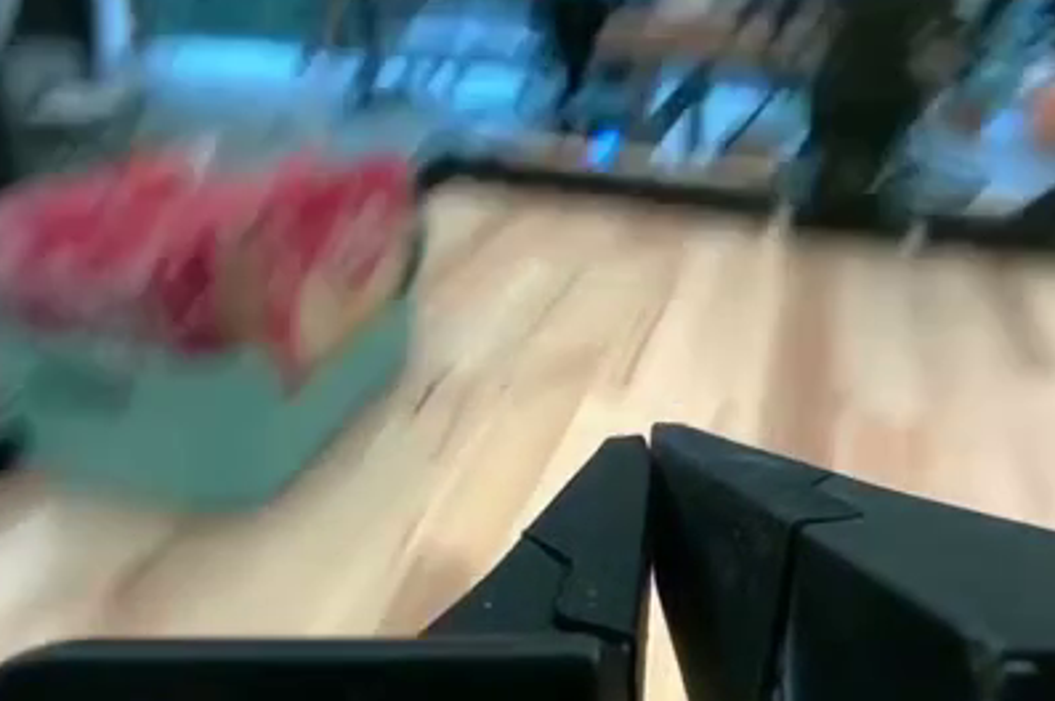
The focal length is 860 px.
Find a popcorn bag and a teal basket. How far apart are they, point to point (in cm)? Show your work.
Popcorn bag: at (192, 293), depth ≈ 32.5 cm
Teal basket: at (187, 431), depth ≈ 33.7 cm
Offset in the image plane ≈ 5.5 cm
Depth offset = 33.7 - 32.5 = 1.2 cm
Distance = √(offset in the image plane² + depth offset²) = √(5.5² + 1.2²) = 5.6 cm
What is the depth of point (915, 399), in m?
0.487
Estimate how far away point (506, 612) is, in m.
0.063
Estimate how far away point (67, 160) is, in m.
3.388
